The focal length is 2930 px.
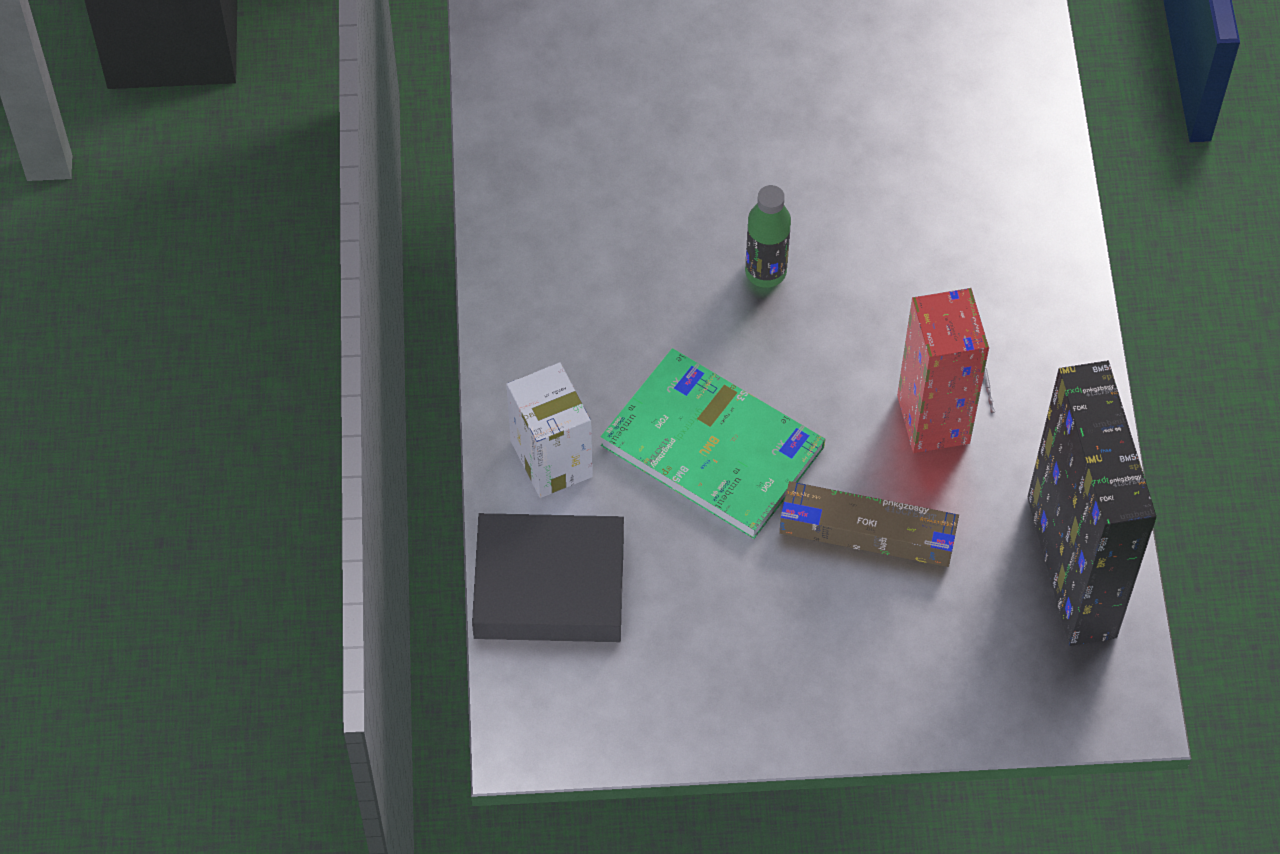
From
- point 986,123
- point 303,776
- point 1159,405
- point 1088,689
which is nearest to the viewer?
point 1088,689

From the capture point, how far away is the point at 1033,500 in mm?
3210

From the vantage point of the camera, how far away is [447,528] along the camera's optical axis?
3904 mm

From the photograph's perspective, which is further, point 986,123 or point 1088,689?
point 986,123

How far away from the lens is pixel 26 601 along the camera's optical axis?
384.9 cm

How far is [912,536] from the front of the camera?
3.171 m

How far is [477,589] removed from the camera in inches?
123.52

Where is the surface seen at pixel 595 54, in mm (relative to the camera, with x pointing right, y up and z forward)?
(-54, 451, 3544)

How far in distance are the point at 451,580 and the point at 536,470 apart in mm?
703

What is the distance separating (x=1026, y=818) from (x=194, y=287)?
1.365 metres

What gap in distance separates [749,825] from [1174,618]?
2.077 ft

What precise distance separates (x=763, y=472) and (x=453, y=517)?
786 millimetres

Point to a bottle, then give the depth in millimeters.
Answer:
(768, 238), 3289 millimeters

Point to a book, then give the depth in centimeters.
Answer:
[712,442], 325.0 centimeters

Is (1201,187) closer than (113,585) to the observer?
No

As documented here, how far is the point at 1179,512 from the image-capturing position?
3.918m

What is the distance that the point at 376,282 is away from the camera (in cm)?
345.7

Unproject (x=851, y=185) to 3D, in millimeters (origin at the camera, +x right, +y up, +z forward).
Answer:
(249, 284, 3448)

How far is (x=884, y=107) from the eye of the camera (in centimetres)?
350.5
